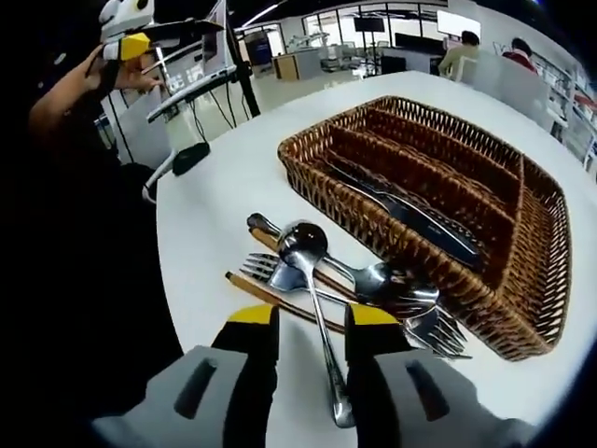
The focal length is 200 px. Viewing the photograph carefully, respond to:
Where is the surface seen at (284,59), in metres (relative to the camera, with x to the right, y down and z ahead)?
(-0.608, -3.886, 3.674)

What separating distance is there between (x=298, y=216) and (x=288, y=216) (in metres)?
0.012

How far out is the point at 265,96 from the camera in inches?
139.43

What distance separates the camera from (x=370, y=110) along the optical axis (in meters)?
0.263

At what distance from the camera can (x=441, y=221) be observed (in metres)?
0.164

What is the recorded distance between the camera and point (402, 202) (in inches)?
7.33

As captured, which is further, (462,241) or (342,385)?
(462,241)

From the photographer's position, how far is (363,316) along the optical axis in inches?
3.54

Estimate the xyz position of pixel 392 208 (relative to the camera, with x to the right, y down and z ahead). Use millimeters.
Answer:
(82, -9, 184)

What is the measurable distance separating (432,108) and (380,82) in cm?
44.5

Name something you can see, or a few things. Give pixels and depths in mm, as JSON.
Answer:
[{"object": "forks", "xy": [431, 329], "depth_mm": 108}, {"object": "brown wooden-looking handle", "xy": [280, 301], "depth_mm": 154}, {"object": "top spoon", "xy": [317, 308], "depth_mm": 144}]

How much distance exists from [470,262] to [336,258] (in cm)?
12.7

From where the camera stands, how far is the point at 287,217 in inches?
8.57

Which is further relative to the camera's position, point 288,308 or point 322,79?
point 322,79

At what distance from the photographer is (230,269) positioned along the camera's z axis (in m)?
0.186

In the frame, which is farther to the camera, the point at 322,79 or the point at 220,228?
the point at 322,79

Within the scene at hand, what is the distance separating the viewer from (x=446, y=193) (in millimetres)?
155

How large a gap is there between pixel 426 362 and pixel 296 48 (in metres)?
5.963
